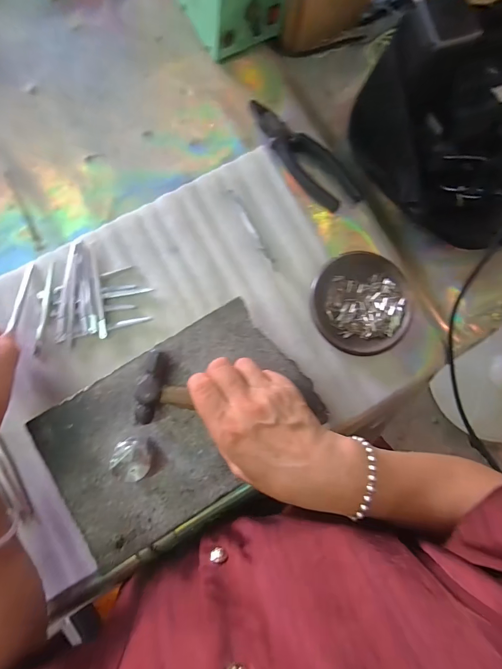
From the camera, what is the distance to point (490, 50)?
14.58 inches

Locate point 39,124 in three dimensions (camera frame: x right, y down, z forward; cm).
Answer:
(-24.5, -24.3, 38.8)

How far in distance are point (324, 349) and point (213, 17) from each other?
0.380 meters

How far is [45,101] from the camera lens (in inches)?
15.55

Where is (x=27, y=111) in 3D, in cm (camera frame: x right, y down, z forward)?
(-26.0, -26.0, 39.1)

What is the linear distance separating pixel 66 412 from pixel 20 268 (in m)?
0.177

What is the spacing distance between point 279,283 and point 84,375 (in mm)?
236

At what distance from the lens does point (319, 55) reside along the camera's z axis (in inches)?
17.15

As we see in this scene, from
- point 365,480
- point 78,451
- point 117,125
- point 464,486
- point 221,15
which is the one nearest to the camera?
point 365,480

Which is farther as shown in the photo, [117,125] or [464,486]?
[117,125]

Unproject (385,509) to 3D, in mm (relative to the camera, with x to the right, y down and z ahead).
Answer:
(101, 131, 251)

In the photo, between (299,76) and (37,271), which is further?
(299,76)

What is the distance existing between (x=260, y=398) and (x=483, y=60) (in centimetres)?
45.3

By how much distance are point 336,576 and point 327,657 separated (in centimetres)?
4.1

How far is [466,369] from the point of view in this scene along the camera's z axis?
37.54 inches

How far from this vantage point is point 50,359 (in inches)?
14.19

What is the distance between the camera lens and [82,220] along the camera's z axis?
0.376m

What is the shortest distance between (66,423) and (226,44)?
442 mm

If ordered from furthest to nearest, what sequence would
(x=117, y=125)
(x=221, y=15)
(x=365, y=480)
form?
(x=117, y=125) > (x=221, y=15) > (x=365, y=480)

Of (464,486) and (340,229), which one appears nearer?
(464,486)

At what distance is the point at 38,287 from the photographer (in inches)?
14.36

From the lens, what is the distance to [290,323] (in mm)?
376

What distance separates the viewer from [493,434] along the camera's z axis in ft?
3.087
